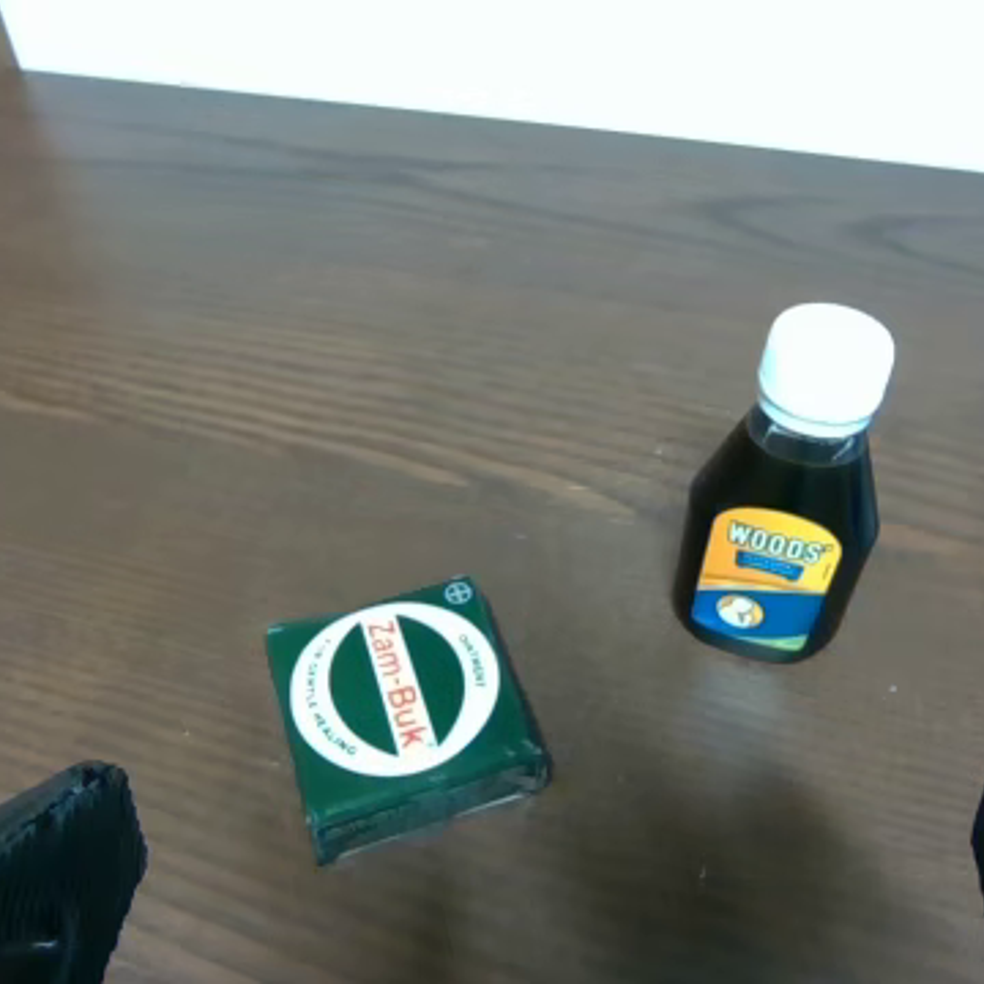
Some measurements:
Which object is physically narrower, the white cap at x=832, y=345 or the dark bottle? Answer in JSON.
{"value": "white cap"}
Does the white cap at x=832, y=345 need to be pushed right or left to be horizontally centred in the photo? Answer in JSON.
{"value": "left"}
Tell me if the white cap at x=832, y=345 is up or down from the dark bottle in this photo. Answer in JSON.
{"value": "up"}
